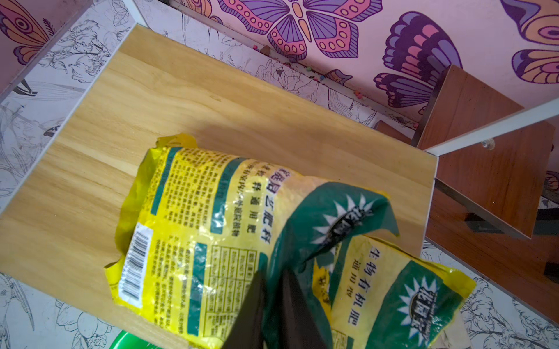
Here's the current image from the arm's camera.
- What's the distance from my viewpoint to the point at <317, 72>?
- Somewhere near 17.6 in.
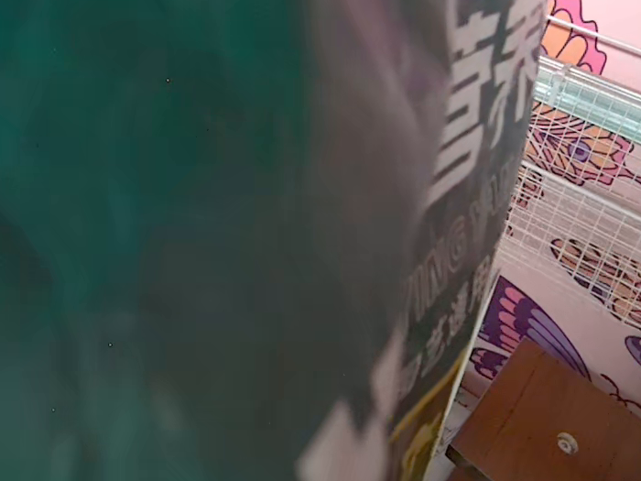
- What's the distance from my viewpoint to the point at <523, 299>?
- Somewhere near 27.6 in.
